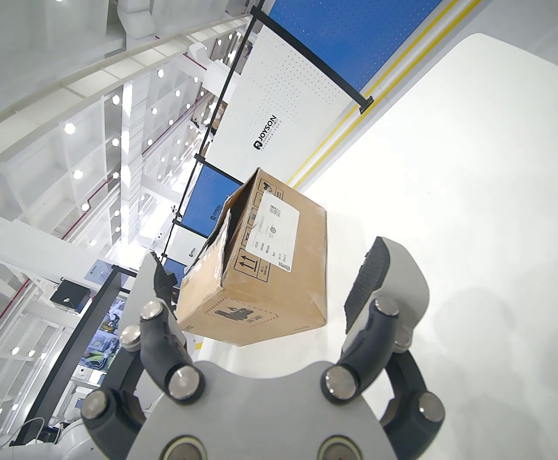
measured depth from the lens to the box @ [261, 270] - 29 centimeters
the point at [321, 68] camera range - 168 centimeters
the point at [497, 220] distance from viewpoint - 17 centimeters
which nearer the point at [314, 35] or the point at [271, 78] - the point at [314, 35]
